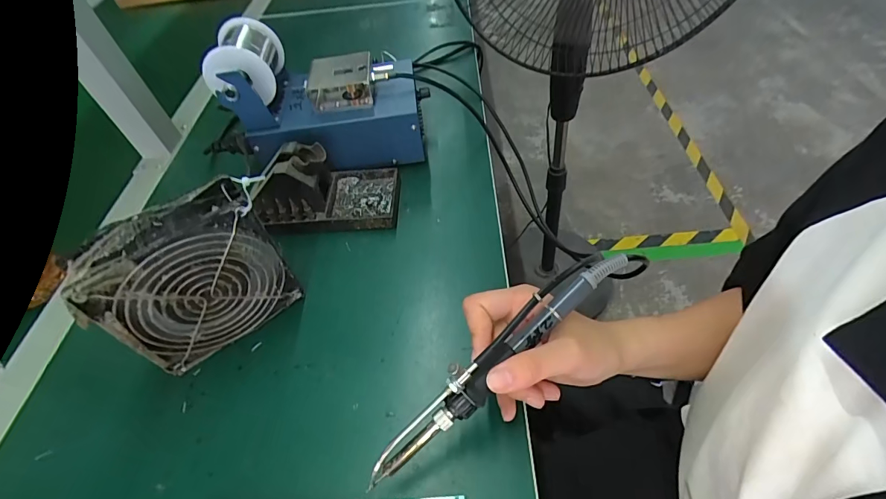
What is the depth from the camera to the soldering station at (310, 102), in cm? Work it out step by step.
Edge pixels: (201, 74), (424, 133)
True span parallel to the image plane: about 25.4 cm
Apparent span = sqrt((424 - 201)^2 + (133 - 74)^2) = 231 px
Focal length: about 420 px
Distance = focal length * true span / apparent span = 420 * 25.4 / 231 = 46.2 cm
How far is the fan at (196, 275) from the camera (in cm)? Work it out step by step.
Edge pixels: (82, 327), (271, 237)
True span parallel to the image plane: about 16.1 cm
Apparent span = sqrt((271 - 82)^2 + (327 - 237)^2) = 209 px
Distance = focal length * true span / apparent span = 420 * 16.1 / 209 = 32.4 cm
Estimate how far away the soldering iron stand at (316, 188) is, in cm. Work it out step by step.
Edge pixels: (252, 191), (399, 191)
True span parallel to the image plane: about 14.8 cm
Apparent span = 399 - 252 = 147 px
Distance = focal length * true span / apparent span = 420 * 14.8 / 147 = 42.3 cm
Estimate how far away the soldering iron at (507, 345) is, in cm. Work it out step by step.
Edge pixels: (367, 490), (643, 257)
True span parallel to the image plane: about 22.2 cm
Apparent span = sqrt((643 - 367)^2 + (490 - 257)^2) = 361 px
Distance = focal length * true span / apparent span = 420 * 22.2 / 361 = 25.8 cm
